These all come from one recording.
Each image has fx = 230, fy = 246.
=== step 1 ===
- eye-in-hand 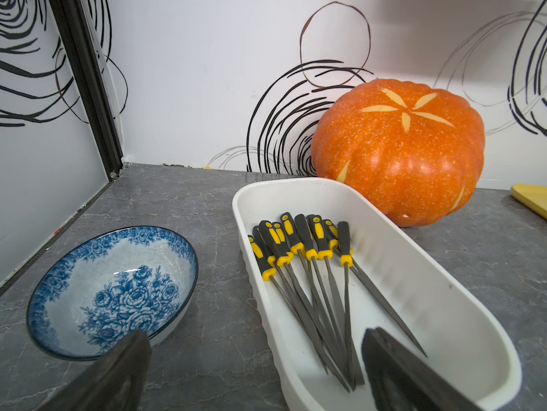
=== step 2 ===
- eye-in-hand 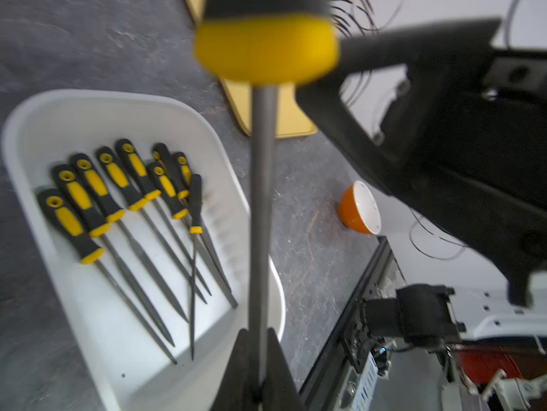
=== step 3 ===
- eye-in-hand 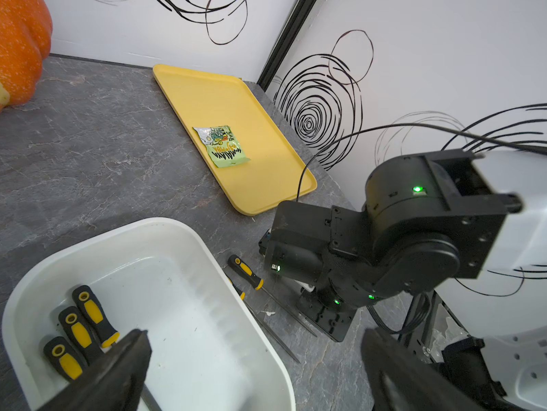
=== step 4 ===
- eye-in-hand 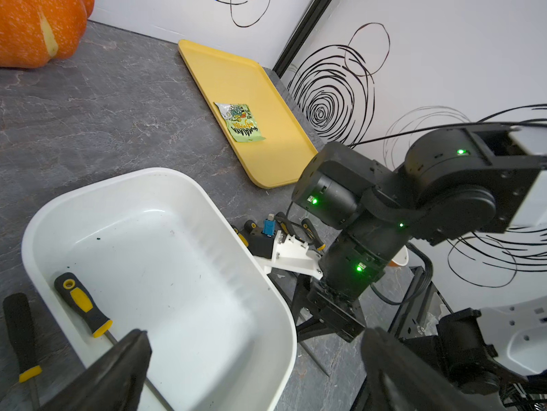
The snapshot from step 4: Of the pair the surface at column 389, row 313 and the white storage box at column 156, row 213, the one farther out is the surface at column 389, row 313.
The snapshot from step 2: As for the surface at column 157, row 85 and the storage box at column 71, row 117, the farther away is the surface at column 157, row 85.
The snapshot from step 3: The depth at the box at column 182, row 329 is 253 millimeters.
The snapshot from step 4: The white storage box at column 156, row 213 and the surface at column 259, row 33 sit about 623 millimeters from each other.
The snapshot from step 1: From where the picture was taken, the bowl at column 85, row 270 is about 192 millimeters away.
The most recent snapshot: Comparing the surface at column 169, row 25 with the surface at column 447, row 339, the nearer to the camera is the surface at column 447, row 339.
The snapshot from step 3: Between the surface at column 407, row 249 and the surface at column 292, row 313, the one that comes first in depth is the surface at column 407, row 249.
